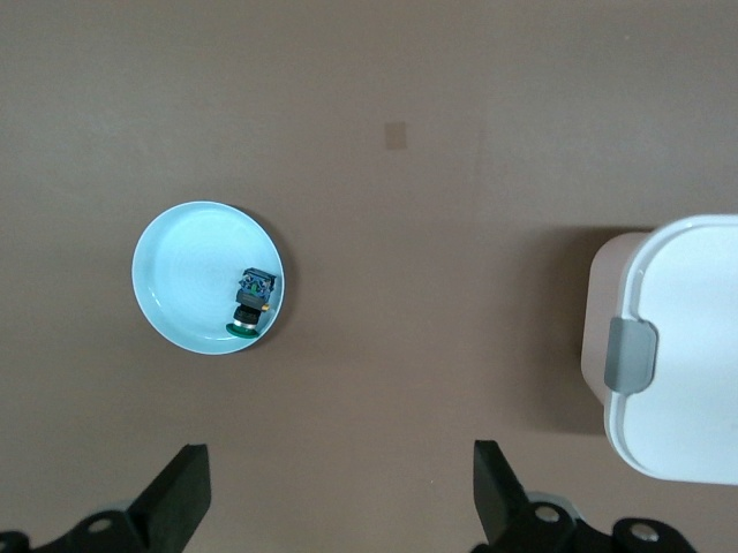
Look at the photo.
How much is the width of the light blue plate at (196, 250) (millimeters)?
185 millimeters.
